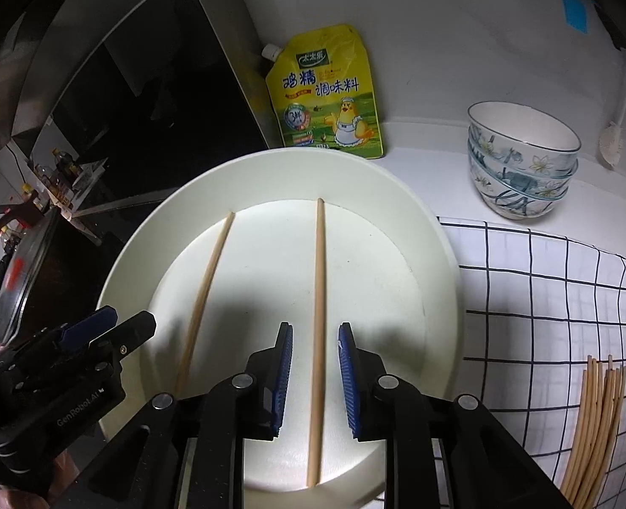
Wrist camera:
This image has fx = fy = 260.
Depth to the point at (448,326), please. 4.7 in.
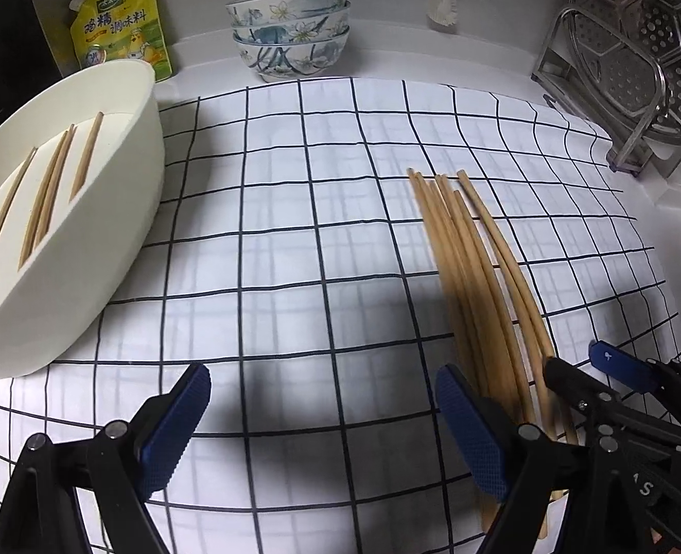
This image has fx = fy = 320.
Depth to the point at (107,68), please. 7.0 in.
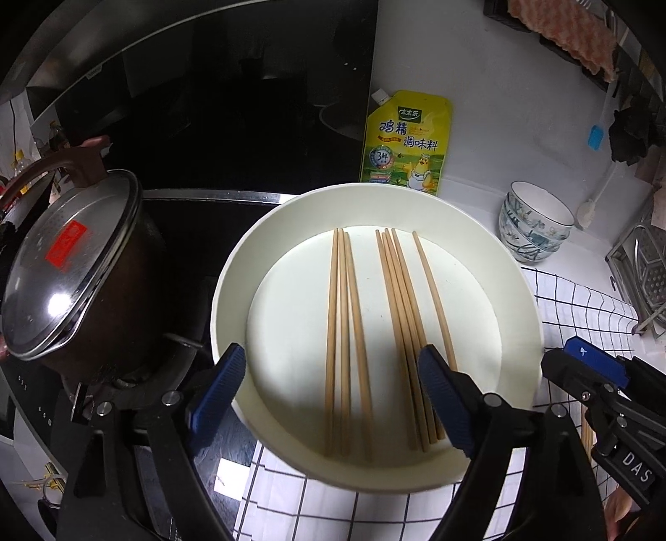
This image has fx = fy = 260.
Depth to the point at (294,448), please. 5.7 in.
